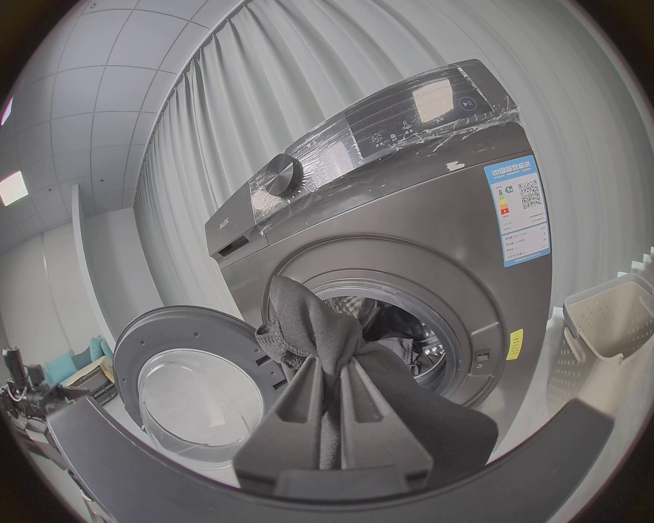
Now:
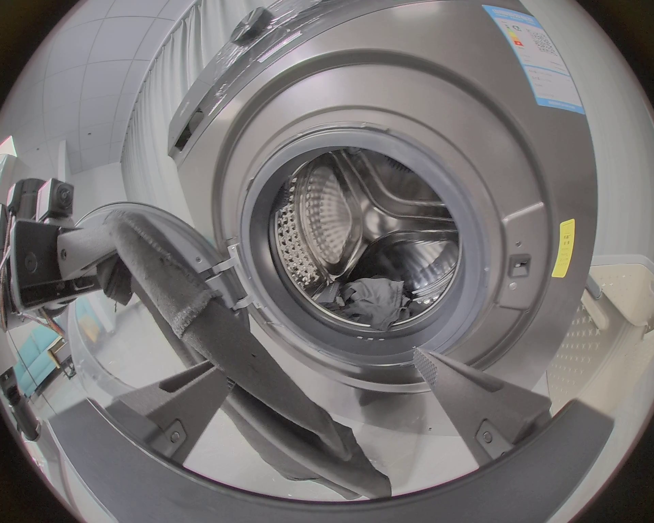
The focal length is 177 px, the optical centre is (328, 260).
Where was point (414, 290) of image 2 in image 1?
[423, 339]
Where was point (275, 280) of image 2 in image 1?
hidden
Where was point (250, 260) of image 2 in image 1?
hidden
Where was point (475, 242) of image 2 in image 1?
[451, 348]
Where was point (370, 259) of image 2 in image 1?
[384, 318]
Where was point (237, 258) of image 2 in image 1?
hidden
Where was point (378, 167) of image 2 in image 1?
hidden
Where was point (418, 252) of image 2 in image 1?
hidden
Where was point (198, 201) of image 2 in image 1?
[244, 299]
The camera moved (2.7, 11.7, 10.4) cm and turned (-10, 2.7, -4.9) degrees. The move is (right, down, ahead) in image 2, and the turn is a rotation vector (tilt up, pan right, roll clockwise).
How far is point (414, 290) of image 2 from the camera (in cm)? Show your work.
Same point in image 1: (423, 339)
Lens distortion: too large to triangulate
Estimated depth: about 51.2 cm
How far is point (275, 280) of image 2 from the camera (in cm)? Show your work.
Same point in image 1: hidden, so can't triangulate
Estimated depth: about 32.0 cm
